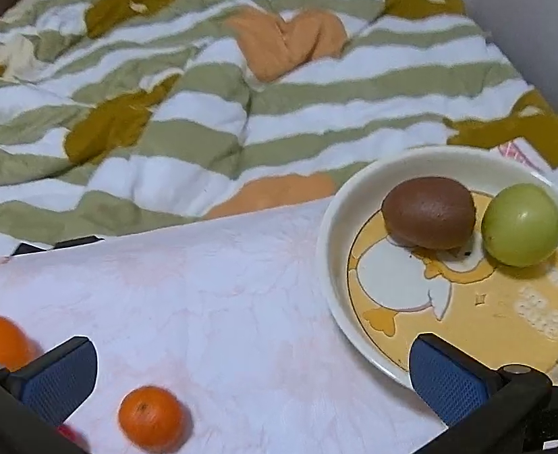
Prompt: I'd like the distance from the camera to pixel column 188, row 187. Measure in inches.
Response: Maybe 24.3 inches.

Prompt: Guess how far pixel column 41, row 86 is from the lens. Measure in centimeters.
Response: It's roughly 83.7 centimeters from the lens.

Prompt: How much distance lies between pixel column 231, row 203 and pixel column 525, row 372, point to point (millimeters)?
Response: About 518 millimeters, straight-line.

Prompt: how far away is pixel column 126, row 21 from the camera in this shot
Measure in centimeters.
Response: 97.9 centimeters from the camera.

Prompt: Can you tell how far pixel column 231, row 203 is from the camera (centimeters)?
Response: The camera is 60.2 centimeters from pixel column 231, row 203.

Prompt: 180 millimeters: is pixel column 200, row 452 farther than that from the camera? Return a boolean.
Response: True

